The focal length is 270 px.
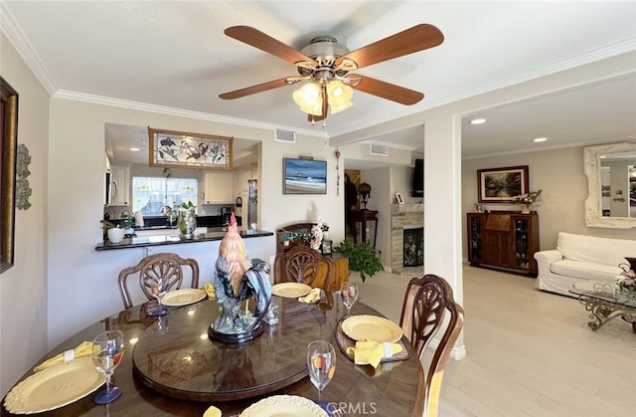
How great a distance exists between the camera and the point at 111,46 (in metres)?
1.72

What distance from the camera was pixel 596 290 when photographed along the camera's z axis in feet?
11.1

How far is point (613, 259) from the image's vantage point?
3975 millimetres

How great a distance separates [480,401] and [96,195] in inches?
144

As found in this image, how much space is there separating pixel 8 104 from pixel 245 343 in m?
1.89

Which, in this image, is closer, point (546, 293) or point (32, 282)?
point (32, 282)

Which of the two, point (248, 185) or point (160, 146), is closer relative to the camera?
point (160, 146)

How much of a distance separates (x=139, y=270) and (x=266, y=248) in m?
1.66

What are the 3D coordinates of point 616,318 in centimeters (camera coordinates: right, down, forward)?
(366, 135, 333)

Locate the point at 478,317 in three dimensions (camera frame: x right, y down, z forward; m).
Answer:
(1.99, 1.35, 3.37)

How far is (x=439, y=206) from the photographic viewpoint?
257 cm

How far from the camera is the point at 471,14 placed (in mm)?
1430

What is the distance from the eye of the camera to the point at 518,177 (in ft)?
17.9

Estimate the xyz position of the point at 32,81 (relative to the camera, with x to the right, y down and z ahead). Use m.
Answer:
(-2.03, -0.90, 1.93)

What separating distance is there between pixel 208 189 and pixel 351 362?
5706 mm

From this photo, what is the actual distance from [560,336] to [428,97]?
2883mm

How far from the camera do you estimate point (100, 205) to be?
8.50 feet

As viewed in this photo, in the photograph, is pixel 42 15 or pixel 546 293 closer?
pixel 42 15

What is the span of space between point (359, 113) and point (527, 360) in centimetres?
292

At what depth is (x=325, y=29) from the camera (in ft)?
5.03

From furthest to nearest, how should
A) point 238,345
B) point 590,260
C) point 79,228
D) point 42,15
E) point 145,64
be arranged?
point 590,260
point 79,228
point 145,64
point 42,15
point 238,345

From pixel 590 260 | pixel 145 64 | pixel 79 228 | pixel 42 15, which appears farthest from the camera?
pixel 590 260

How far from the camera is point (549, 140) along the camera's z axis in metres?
4.55
